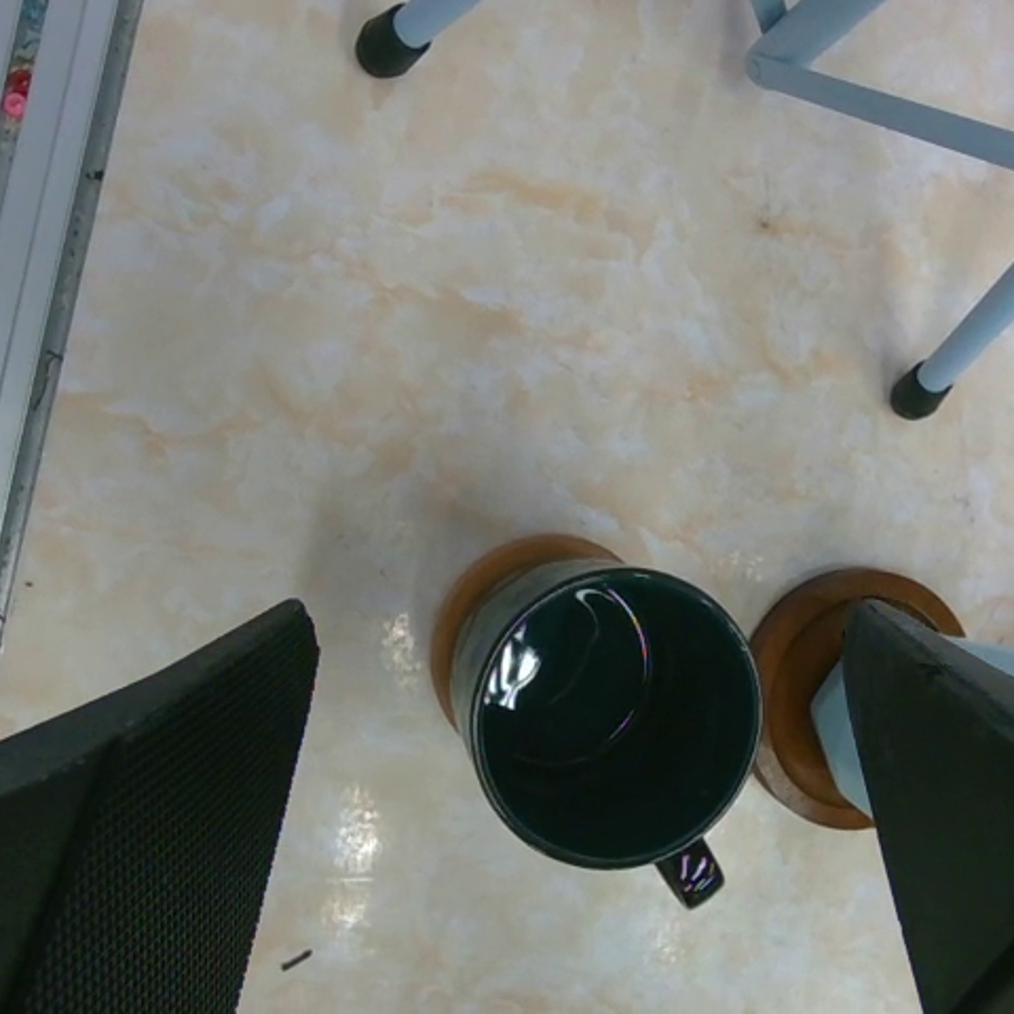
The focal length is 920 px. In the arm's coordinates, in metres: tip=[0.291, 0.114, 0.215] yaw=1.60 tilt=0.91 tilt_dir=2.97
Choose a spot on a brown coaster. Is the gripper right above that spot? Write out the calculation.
Brown coaster: pixel (795, 643)
Spot straight below the gripper: (444, 567)
Gap right in the picture ≈ 0.140 m
Gap up in the picture ≈ -0.031 m
Picture right, in the arm's axes = (cos(yaw), sin(yaw)) = (cos(1.60), sin(1.60)) = (-0.029, 1.000)
Picture up, in the arm's axes = (-sin(yaw), cos(yaw)) = (-1.000, -0.029)
Move = gap right × picture right + gap up × picture up = 0.140 × (-0.029, 1.000) + (-0.031) × (-1.000, -0.029) = (0.027, 0.141) m
Target = tip + move = (0.291, 0.114) + (0.027, 0.141) = (0.318, 0.255) m
Distance to move = √(0.027² + 0.141²) = 0.144 m
Lined up (within 0.02 m)? 0.144 ≥ 0.02, so no
